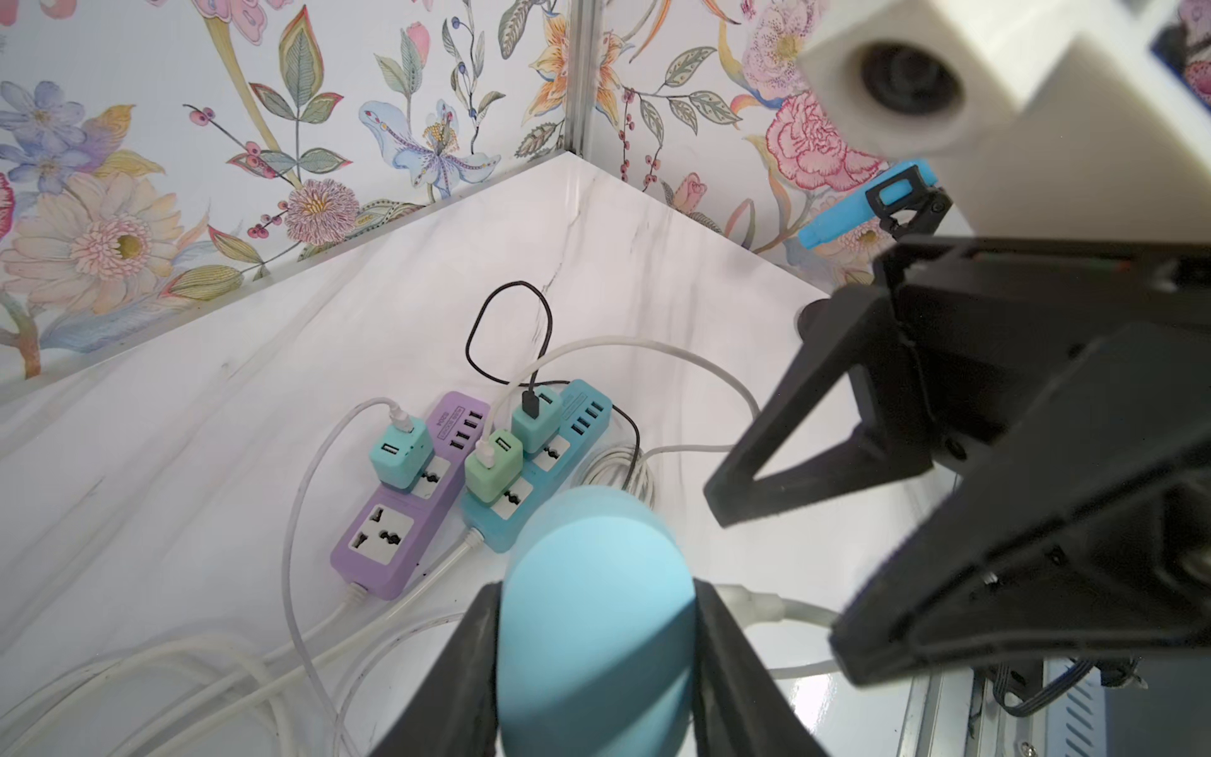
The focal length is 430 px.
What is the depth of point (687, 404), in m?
0.457
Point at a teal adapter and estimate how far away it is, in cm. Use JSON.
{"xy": [401, 453], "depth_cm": 30.4}
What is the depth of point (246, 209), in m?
0.468
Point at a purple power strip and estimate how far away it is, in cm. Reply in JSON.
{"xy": [385, 542], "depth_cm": 30.7}
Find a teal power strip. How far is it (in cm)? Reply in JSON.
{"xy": [498, 518], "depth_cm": 32.8}
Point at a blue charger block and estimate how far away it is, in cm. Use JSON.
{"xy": [595, 632], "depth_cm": 7.5}
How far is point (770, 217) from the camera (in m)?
0.670
